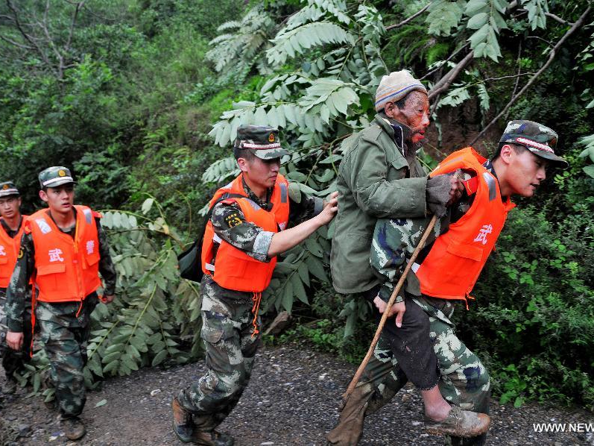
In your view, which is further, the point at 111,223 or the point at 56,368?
the point at 111,223

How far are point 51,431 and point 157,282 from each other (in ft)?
5.95

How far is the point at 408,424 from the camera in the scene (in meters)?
4.49

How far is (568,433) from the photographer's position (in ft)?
13.7

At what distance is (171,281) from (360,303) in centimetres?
263

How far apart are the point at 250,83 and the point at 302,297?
23.2 feet

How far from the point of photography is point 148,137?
12.1m

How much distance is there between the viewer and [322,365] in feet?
19.1

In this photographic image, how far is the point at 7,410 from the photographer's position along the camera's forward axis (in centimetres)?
600

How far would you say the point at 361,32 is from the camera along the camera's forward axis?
5.30 metres

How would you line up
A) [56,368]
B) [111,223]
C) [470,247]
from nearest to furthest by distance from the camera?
[470,247]
[56,368]
[111,223]

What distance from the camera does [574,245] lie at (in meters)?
4.81

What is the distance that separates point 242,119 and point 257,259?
147 cm

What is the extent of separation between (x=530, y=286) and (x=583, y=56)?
109 inches

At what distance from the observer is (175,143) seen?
38.6 feet

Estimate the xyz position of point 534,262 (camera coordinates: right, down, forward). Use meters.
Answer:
(2.13, 0.36, 4.76)

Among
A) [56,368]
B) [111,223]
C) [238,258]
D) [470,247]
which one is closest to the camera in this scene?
[470,247]

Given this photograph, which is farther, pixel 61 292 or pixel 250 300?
pixel 61 292

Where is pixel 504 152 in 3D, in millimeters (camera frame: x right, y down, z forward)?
(1362, -463, 3486)

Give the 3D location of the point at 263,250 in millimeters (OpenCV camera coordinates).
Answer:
(-236, 197, 3795)

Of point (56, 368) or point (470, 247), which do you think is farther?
point (56, 368)

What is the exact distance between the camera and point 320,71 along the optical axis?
5.84 m

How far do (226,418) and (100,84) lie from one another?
11.2m
